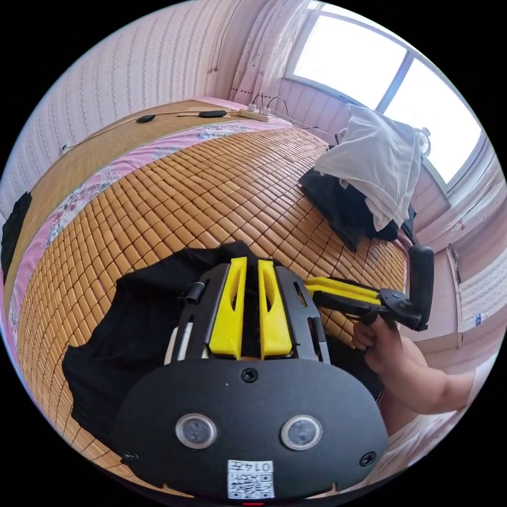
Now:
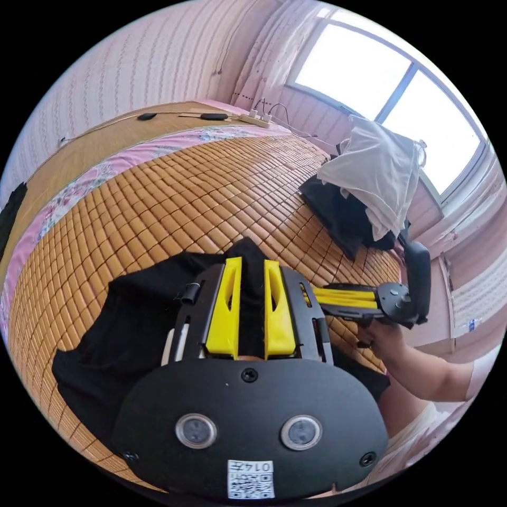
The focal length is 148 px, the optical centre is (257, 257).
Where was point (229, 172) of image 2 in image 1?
[229, 169]
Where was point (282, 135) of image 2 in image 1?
[283, 128]
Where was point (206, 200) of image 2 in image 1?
[206, 198]
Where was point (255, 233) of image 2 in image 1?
[254, 226]
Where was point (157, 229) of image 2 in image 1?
[160, 228]
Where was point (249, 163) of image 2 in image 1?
[248, 159]
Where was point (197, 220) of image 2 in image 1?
[198, 217]
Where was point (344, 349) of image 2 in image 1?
[345, 341]
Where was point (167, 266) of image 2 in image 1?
[170, 263]
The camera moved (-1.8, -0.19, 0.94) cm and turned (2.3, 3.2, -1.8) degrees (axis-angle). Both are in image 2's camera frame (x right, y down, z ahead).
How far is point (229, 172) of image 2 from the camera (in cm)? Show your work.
Same point in image 1: (229, 169)
Lens distortion: too large to triangulate
Depth by eye ≈ 38.7 cm
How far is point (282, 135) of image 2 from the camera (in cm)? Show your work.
Same point in image 1: (283, 128)
Lens distortion: too large to triangulate
Depth by eye ≈ 76.6 cm
